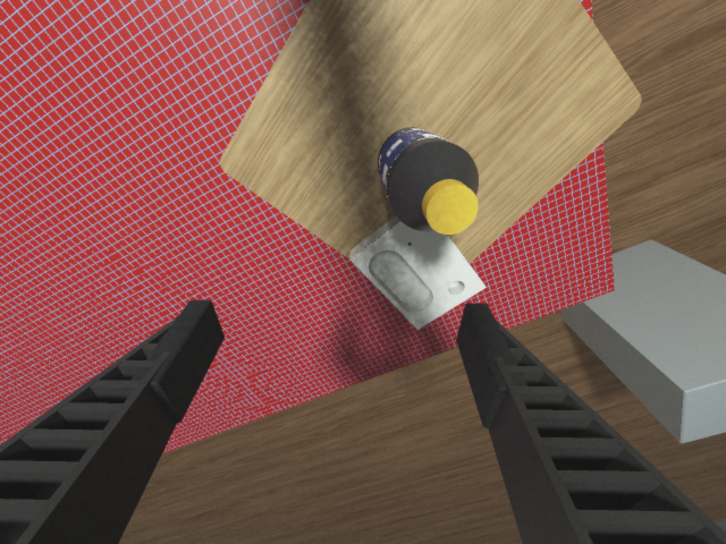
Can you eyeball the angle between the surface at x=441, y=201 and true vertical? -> about 90 degrees
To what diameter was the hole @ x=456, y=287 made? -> about 0.020 meters
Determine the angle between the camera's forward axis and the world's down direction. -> about 30 degrees
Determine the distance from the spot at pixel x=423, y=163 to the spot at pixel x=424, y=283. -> about 0.203 meters
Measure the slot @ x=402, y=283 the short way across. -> about 0.041 meters
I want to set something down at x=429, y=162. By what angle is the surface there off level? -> about 58 degrees
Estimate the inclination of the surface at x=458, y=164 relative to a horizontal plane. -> about 58 degrees
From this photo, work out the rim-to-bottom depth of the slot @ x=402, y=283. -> about 0.017 meters
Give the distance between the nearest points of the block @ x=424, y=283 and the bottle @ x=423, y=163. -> about 0.007 meters
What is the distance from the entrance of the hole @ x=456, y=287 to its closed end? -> about 0.017 meters
